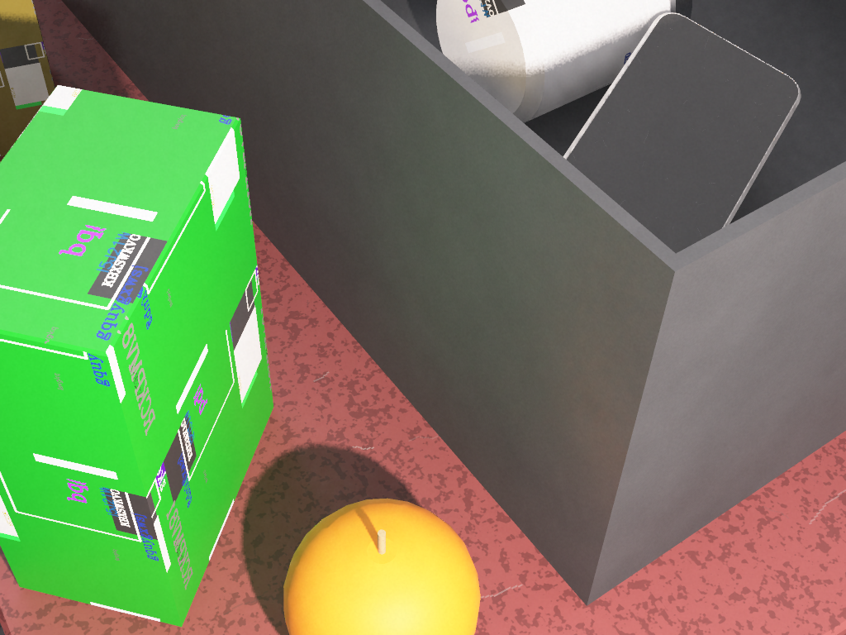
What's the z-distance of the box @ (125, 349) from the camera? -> Measured from the camera, the box @ (125, 349) is 31.0 centimeters away.
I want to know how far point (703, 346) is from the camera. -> In camera coordinates, point (703, 346) has a depth of 33.1 centimeters.
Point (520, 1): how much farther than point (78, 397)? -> The range offset of point (520, 1) beyond point (78, 397) is 21.0 centimeters.
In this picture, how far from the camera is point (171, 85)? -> The depth of point (171, 85) is 55.7 centimeters.
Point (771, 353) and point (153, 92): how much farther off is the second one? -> Point (153, 92) sits deeper in the scene than point (771, 353), by 21.9 centimeters.
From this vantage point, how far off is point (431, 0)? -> The camera sees point (431, 0) at a depth of 65.8 centimeters.
